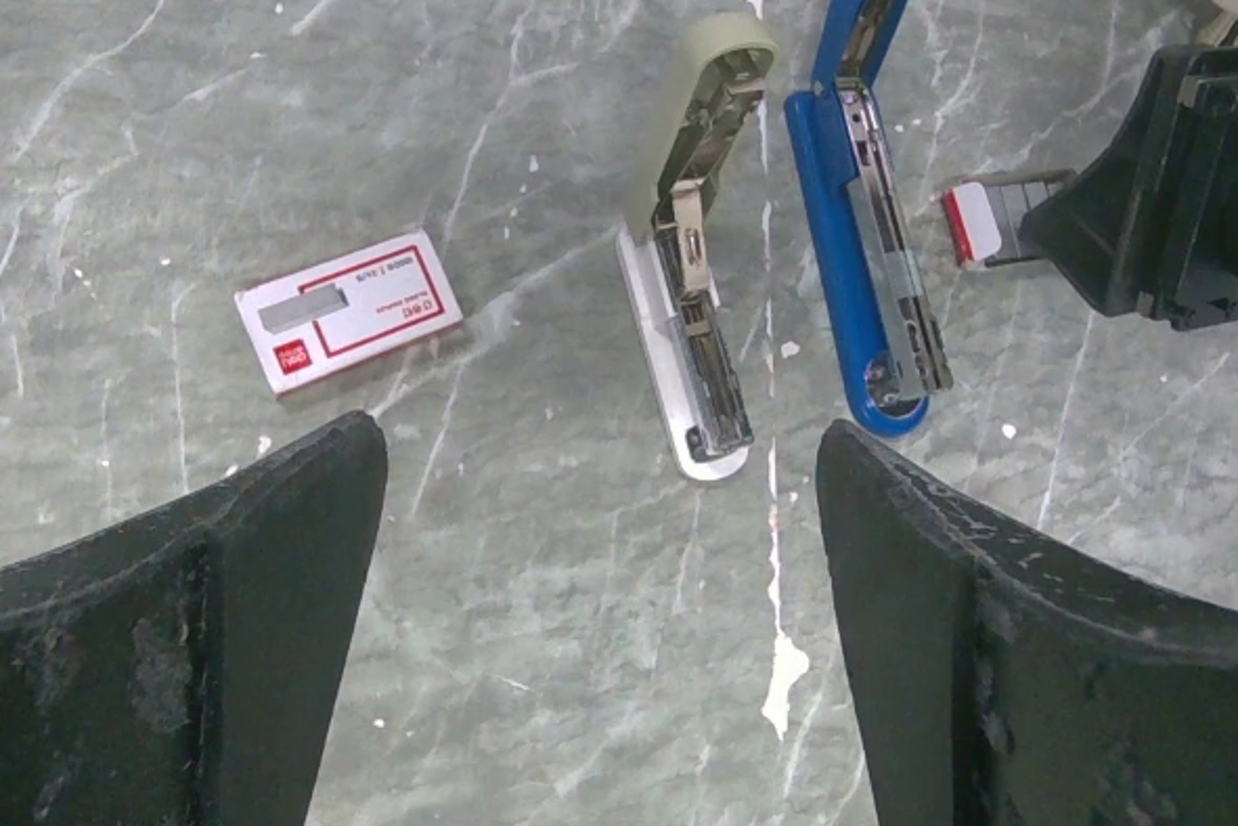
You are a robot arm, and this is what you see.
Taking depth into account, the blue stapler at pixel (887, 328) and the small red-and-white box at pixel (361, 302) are 20.6 centimeters apart.
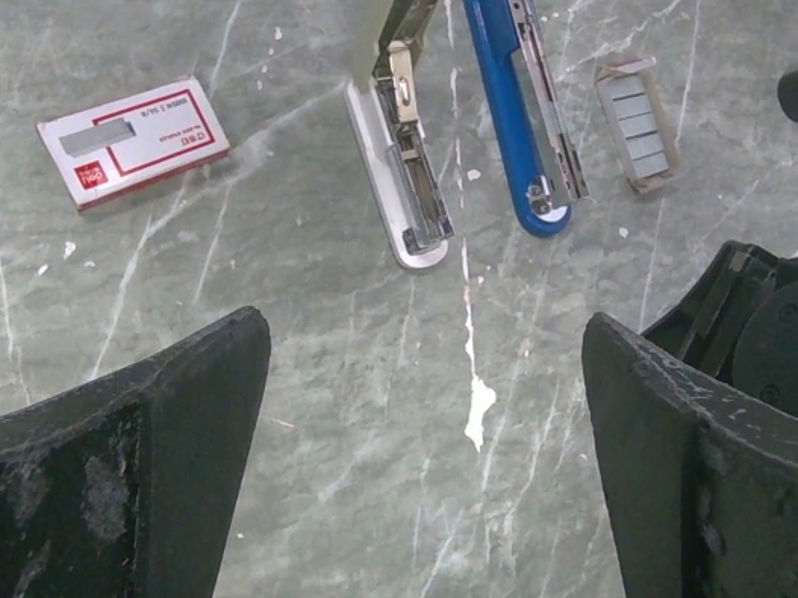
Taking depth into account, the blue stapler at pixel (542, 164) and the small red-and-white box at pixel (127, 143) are 21.4 centimeters apart.
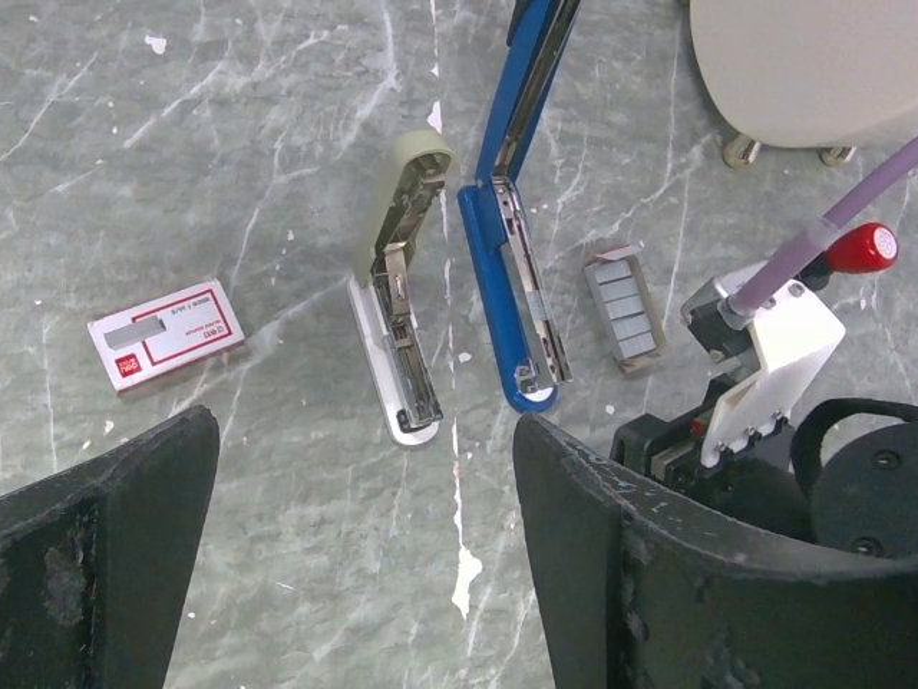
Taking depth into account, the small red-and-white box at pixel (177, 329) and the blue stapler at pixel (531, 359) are 20.9 centimeters apart.
